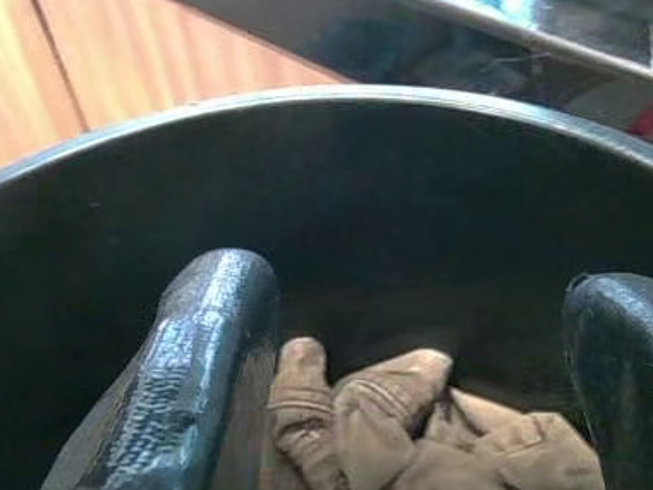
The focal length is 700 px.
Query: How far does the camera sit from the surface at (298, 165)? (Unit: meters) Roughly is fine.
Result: 0.25
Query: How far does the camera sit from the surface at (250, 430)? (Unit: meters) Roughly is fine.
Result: 0.08
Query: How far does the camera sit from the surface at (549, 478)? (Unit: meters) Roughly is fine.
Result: 0.26
